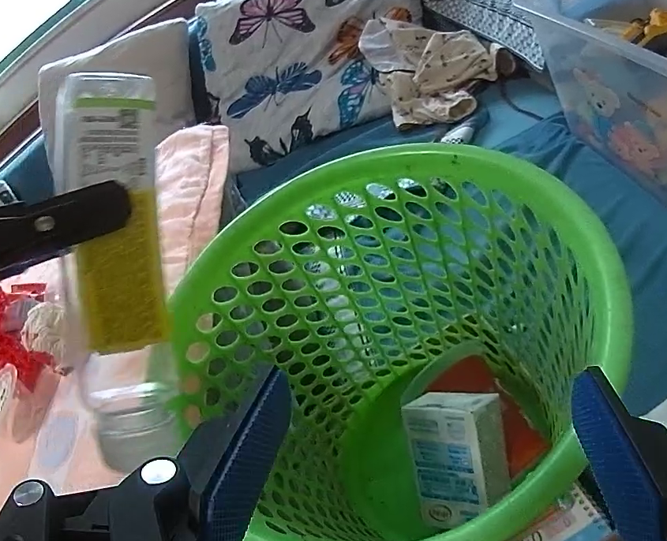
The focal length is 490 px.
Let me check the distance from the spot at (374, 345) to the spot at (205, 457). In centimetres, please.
35.6 centimetres
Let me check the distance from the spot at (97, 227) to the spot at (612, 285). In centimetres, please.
21.9 centimetres
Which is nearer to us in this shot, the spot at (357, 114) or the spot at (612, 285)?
the spot at (612, 285)
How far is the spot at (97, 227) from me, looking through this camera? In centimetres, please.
16.3 centimetres
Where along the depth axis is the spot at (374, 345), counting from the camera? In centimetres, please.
43.8 centimetres
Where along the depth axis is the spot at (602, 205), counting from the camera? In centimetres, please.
59.1 centimetres
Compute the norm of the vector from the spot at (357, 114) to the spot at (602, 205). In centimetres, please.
61.5 centimetres
